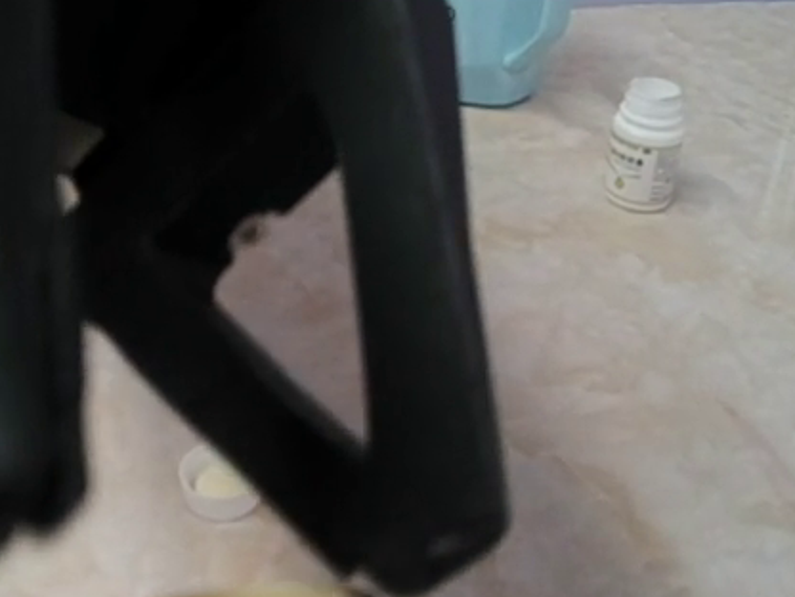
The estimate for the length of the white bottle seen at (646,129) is 61 millimetres.
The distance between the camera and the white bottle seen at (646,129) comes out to 420 millimetres.
